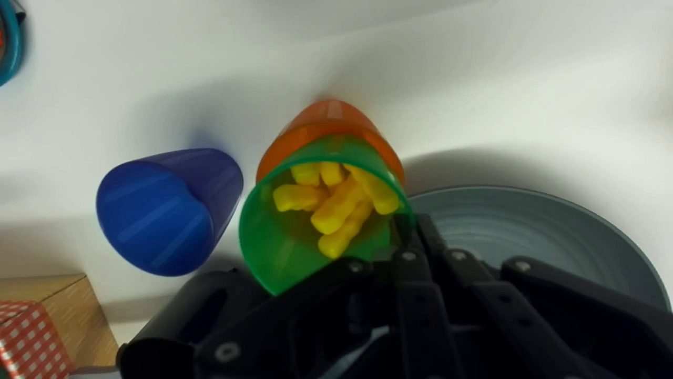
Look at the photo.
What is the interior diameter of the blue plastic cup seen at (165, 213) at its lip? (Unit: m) Around 0.075 m
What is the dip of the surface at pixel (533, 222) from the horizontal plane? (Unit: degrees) Around 26°
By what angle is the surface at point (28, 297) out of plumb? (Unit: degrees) Around 16°
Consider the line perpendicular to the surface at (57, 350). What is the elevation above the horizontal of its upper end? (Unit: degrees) Around 14°
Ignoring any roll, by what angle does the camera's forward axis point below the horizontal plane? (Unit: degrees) Around 65°
